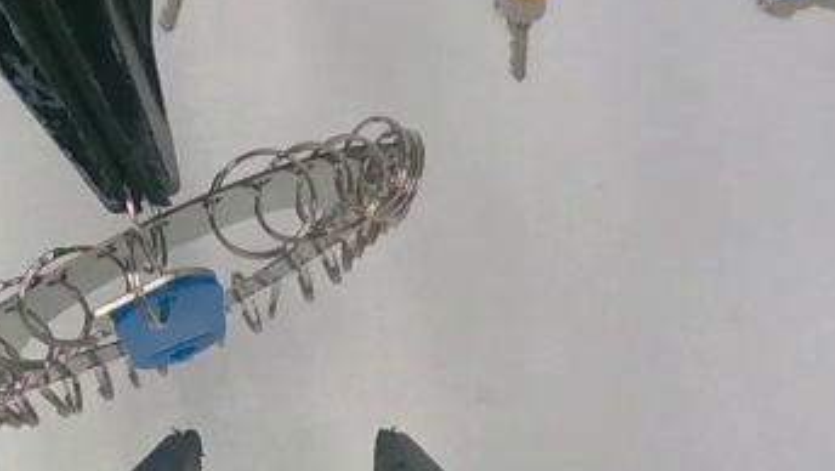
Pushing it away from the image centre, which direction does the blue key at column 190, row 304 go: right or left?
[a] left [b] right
a
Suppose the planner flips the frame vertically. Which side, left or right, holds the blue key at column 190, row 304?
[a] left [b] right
a
